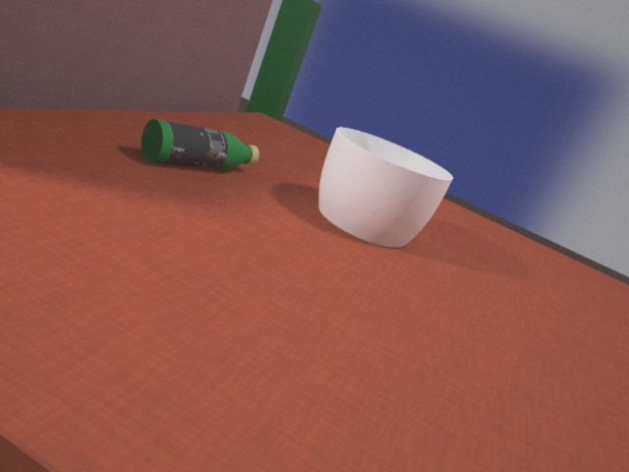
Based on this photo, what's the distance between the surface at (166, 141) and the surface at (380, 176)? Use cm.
28 cm
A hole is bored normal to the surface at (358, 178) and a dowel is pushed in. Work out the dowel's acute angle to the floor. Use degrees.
3 degrees
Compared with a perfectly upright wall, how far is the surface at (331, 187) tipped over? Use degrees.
10 degrees
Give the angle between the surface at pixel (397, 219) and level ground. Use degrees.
80 degrees
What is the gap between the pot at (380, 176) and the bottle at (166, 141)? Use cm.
10 cm
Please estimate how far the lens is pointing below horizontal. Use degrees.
20 degrees
